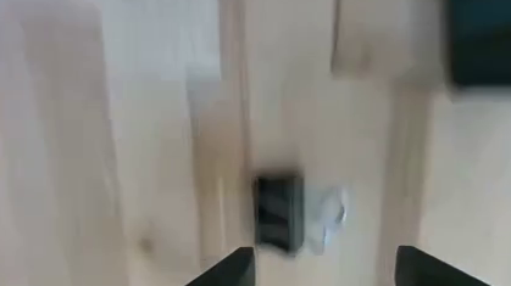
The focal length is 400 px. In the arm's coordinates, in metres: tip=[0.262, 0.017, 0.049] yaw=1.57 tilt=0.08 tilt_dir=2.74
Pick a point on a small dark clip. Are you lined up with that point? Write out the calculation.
Small dark clip: at (278, 212)
Where the gripper would land: (315, 204)
Offset right in the image ~ -0.016 m
Offset up in the image ~ -0.002 m
Image right, in the arm's axes = (cos(yaw), sin(yaw)) = (cos(1.57), sin(1.57)) = (0.001, 1.000)
Image up, in the arm's axes = (-sin(yaw), cos(yaw)) = (-1.000, 0.001)
Move = offset right * image right + offset up * image up = -0.016 * (0.001, 1.000) + (-0.002) * (-1.000, 0.001) = (0.002, -0.016) m
Target = tip + move = (0.262, 0.017) + (0.002, -0.016) = (0.264, 0.001) m
Distance to move = sqrt(0.002**2 + (-0.016)**2) = 0.016 m
Lined up (within 0.02 m)? 0.016 < 0.02, so yes
